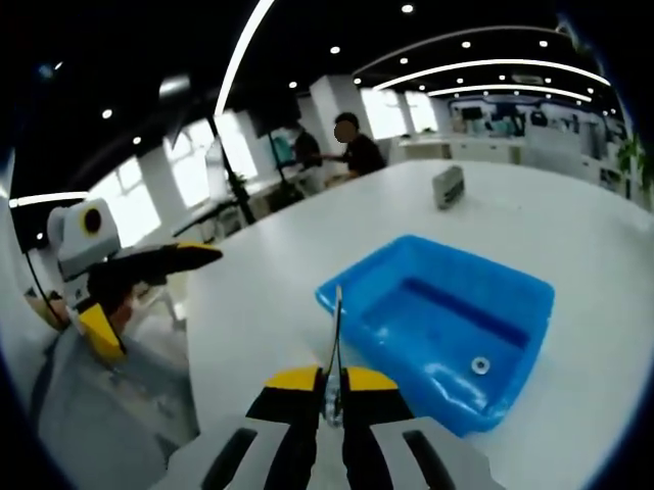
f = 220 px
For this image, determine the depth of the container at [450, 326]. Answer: The camera is 6.6 inches from the container at [450, 326].
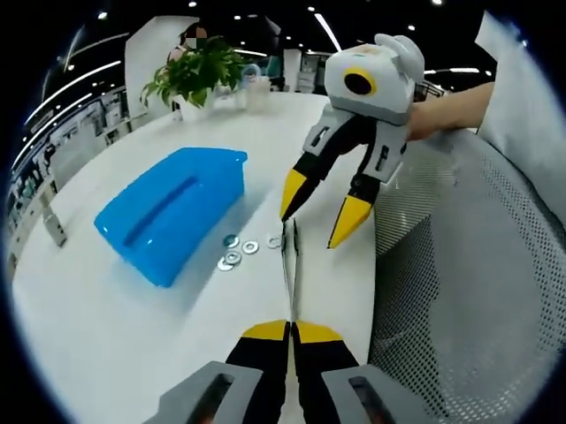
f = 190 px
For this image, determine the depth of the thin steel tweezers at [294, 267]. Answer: The camera is 6.5 inches from the thin steel tweezers at [294, 267].
